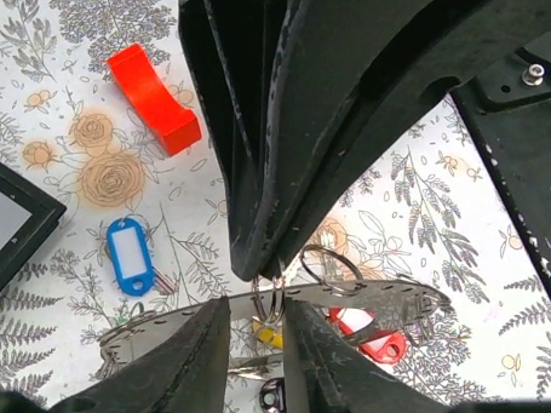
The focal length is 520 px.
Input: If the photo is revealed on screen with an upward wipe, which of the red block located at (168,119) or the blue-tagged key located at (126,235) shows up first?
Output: the blue-tagged key
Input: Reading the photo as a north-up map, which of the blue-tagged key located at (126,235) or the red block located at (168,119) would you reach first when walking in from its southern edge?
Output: the blue-tagged key
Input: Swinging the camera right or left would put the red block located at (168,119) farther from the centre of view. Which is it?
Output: right
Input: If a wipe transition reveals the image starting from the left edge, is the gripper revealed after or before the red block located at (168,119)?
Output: after
